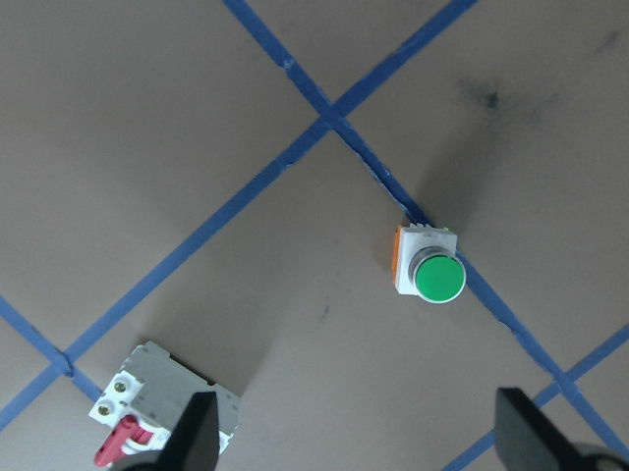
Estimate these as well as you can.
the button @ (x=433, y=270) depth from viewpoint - 23.1 cm
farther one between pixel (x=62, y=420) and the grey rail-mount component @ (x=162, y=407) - pixel (x=62, y=420)
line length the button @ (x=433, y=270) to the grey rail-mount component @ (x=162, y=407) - 16.8 cm
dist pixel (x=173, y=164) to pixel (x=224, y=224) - 4.8 cm
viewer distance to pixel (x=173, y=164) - 27.9 cm
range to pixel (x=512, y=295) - 29.8 cm
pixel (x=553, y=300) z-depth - 29.9 cm
